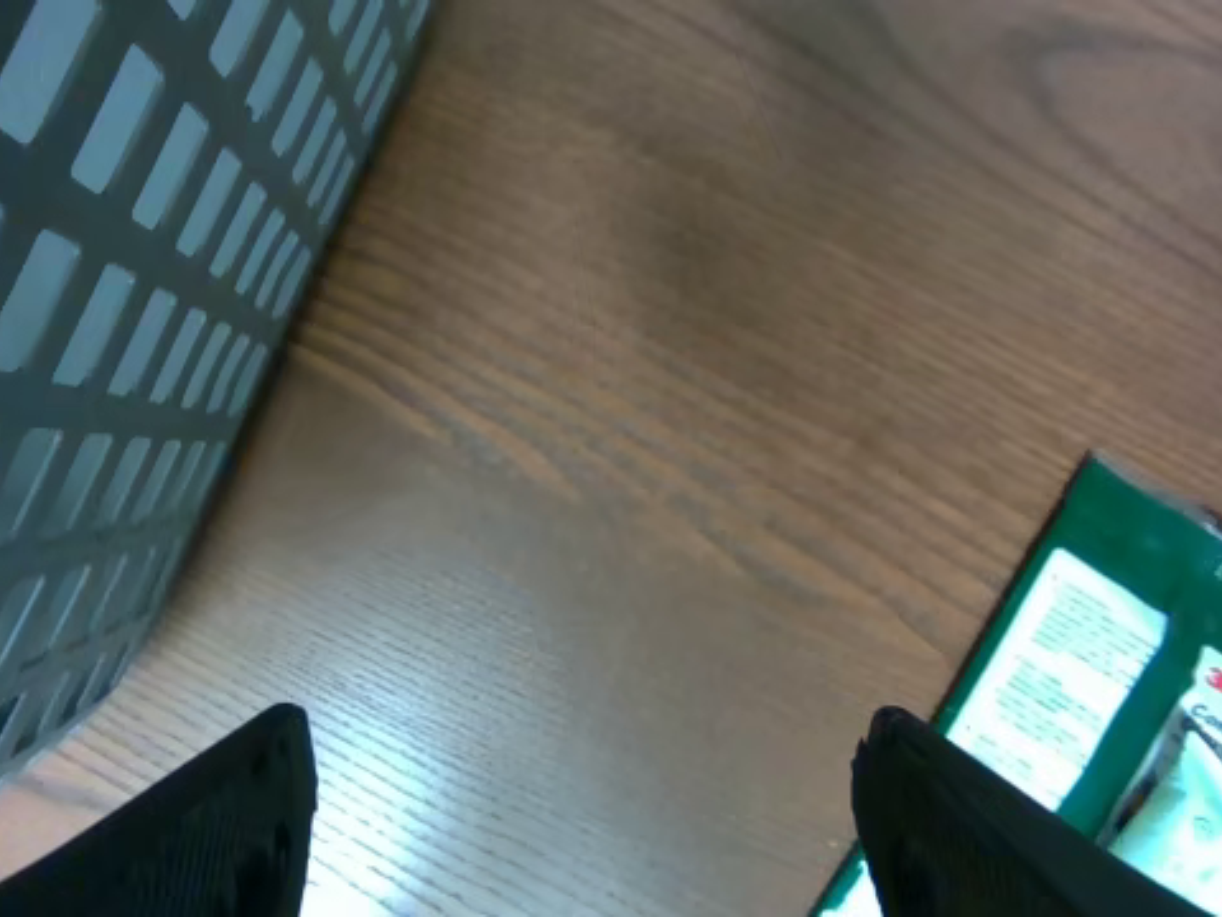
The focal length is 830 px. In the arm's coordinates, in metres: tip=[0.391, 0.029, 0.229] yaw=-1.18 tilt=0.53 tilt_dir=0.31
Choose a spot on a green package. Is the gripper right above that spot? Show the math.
Green package: at (1159, 632)
Going straight down, the gripper lands at: (544, 589)
Gap right in the image: about 0.243 m
Gap up in the image: about -0.014 m
Image right, in the arm's axes = (cos(yaw), sin(yaw)) = (cos(-1.18), sin(-1.18)) = (0.381, -0.925)
Image up, in the arm's axes = (-sin(yaw), cos(yaw)) = (0.925, 0.381)
Move = gap right * image right + gap up * image up = 0.243 * (0.381, -0.925) + (-0.014) * (0.925, 0.381) = (0.080, -0.230) m
Goal = tip + move = (0.391, 0.029) + (0.080, -0.230) = (0.471, -0.201) m
Distance to move = sqrt(0.080^2 + (-0.230)^2) = 0.244 m
Lined up (within 0.02 m)? 0.244 >= 0.02, so no
